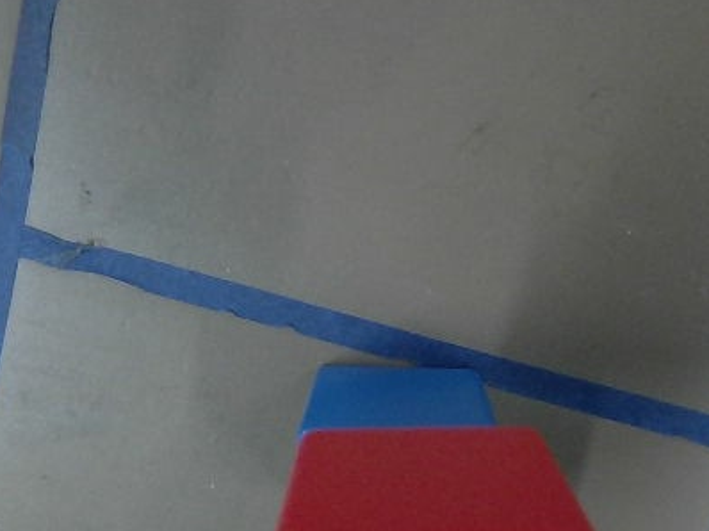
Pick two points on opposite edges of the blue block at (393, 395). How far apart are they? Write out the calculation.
Actual size ≈ 4.9 cm
Edges: (307, 403), (485, 388)
Size in pixels = √((485 - 307)² + (403 - 388)²) = 179 px
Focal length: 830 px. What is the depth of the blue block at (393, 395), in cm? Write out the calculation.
Depth = focal length × actual size / size in pixels = 830 × 4.9 / 179 = 22.7 cm
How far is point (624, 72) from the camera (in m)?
0.225
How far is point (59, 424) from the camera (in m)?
0.256
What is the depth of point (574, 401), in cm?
24.8
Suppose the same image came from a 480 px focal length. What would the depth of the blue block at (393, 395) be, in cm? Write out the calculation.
Depth = focal length × actual size / size in pixels = 480 × 4.9 / 179 = 13.1 cm
